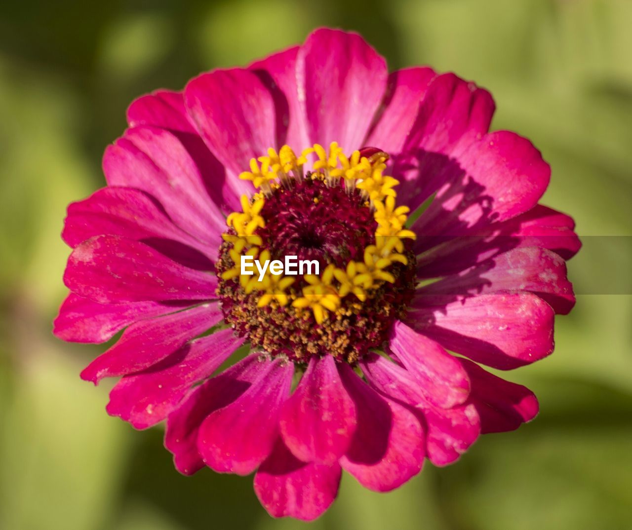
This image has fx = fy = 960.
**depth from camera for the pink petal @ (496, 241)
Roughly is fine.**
It's about 119 millimeters away.

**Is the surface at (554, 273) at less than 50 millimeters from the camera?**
No

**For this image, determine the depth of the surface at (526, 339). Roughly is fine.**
It's 109 millimeters away.

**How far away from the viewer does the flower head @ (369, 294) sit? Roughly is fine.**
The depth is 115 millimeters.

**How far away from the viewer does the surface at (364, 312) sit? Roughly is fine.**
Approximately 115 millimeters.

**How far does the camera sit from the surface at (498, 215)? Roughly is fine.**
It's 118 millimeters away.

